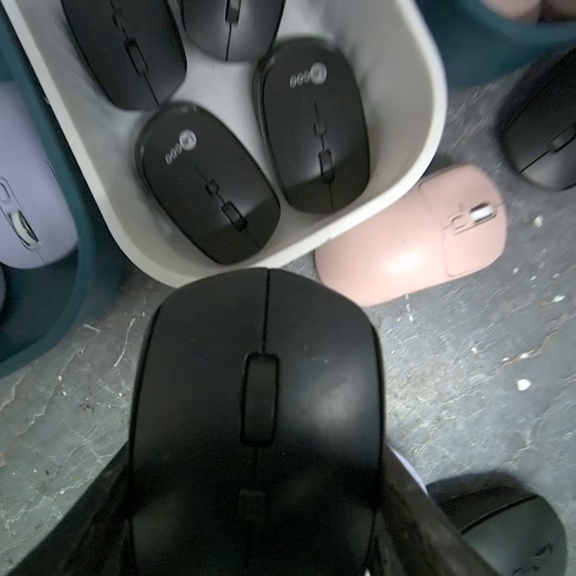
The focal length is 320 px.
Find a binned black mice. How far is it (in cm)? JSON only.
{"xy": [232, 29], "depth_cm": 16.9}
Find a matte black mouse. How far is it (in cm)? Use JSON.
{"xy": [200, 173], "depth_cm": 17.7}
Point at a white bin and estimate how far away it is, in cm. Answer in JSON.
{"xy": [379, 32], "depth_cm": 15.8}
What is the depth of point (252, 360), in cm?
6.8
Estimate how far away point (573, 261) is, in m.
0.20
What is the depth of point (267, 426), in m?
0.07
